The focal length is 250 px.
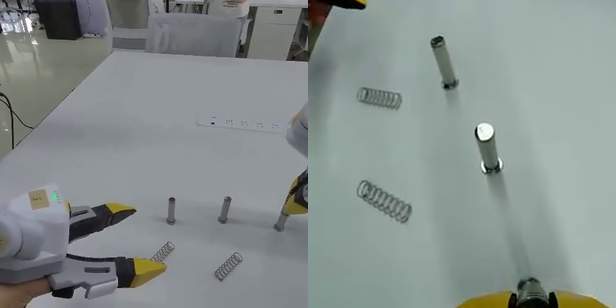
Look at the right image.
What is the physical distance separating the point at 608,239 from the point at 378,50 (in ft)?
1.065

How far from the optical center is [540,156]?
195 mm

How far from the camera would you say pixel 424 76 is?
0.254m

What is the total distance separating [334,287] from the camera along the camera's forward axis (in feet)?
0.600

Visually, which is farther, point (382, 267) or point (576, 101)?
point (576, 101)

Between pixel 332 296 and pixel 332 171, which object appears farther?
pixel 332 171

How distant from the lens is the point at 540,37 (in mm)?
254

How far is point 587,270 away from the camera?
0.495 ft

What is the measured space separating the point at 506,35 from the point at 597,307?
27.3 centimetres

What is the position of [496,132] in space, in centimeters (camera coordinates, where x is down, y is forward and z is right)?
(-1.9, 21.1, 2.9)

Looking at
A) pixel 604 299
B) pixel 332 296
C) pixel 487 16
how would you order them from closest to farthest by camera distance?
pixel 604 299 < pixel 332 296 < pixel 487 16

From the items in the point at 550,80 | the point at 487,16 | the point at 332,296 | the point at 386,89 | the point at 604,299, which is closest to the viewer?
the point at 604,299

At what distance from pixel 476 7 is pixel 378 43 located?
135 millimetres

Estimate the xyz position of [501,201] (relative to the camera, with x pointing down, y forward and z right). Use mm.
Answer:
(35, 186, 30)

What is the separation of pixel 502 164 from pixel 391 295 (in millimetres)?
139

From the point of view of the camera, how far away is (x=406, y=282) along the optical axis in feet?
0.571

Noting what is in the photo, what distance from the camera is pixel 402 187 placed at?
20.7 cm

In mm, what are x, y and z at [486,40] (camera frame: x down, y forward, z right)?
(-127, 262, 21)

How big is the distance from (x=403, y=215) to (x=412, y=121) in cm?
8.6

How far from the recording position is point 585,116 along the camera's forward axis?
0.665 feet

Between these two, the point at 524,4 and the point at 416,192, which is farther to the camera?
the point at 524,4

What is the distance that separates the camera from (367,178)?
218 millimetres

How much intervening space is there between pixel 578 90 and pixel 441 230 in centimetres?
17.6
